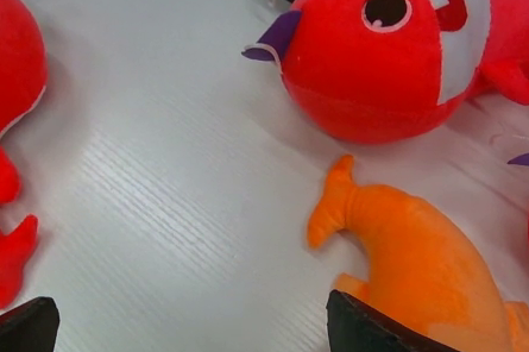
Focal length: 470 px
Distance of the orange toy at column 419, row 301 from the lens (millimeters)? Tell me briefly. Roughly 238 mm from the viewpoint.
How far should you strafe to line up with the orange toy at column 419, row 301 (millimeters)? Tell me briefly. 113 mm right.
